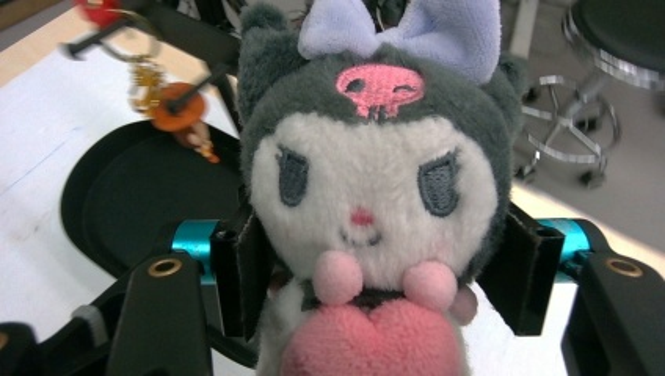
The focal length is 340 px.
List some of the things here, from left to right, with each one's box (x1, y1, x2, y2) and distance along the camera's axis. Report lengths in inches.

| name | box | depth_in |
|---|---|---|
| black round tray | [61, 121, 256, 367] | 12.9 |
| black metal stand | [64, 0, 242, 133] | 6.5 |
| brown keychain charm | [152, 81, 220, 163] | 8.7 |
| black swivel stool | [516, 0, 665, 188] | 39.7 |

